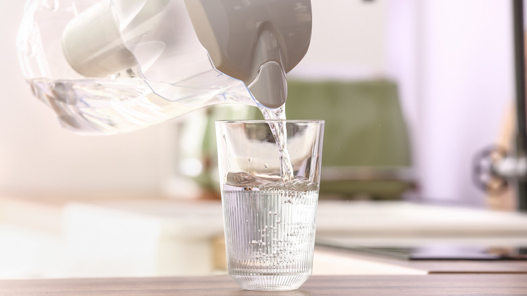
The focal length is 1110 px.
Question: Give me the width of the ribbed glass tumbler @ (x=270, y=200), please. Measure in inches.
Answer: The physical width of the ribbed glass tumbler @ (x=270, y=200) comes out to 2.9 in.

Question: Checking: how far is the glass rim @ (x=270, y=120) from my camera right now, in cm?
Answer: The camera is separated from the glass rim @ (x=270, y=120) by 84.3 cm.

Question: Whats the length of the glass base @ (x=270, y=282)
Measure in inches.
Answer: In real life, the glass base @ (x=270, y=282) is about 2.2 in long.

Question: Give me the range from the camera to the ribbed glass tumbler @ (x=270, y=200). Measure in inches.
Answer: The range from the camera to the ribbed glass tumbler @ (x=270, y=200) is 33.5 in.

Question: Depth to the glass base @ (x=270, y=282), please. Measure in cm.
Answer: The glass base @ (x=270, y=282) appears at a camera distance of 86.1 cm.

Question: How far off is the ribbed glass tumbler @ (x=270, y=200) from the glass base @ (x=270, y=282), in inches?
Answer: Measured in 3D, the distance from the glass base @ (x=270, y=282) to the ribbed glass tumbler @ (x=270, y=200) is 2.5 in.

